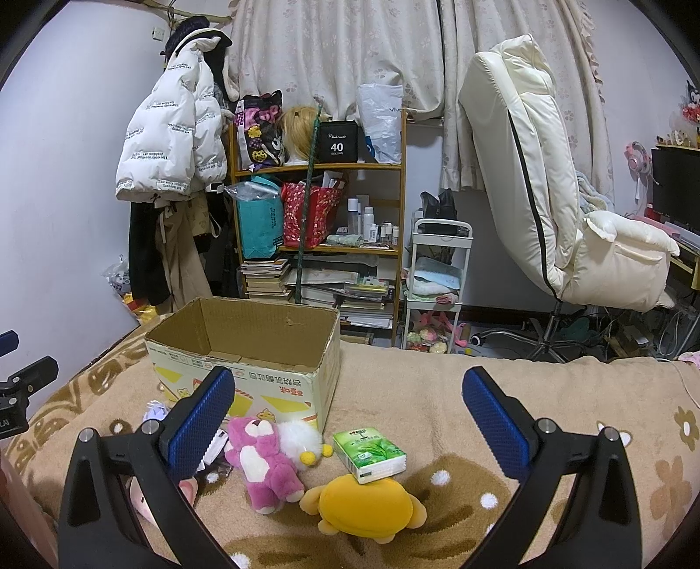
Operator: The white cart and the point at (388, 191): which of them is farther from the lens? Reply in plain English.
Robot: The farther one is the point at (388, 191).
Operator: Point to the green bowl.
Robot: This image doesn't seem to have a green bowl in it.
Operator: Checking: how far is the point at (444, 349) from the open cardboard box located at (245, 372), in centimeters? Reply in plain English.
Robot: Straight line: 92 centimetres.
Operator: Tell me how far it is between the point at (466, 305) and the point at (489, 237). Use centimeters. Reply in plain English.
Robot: 37 centimetres or so.
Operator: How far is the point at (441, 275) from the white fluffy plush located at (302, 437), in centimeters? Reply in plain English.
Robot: Looks like 82 centimetres.
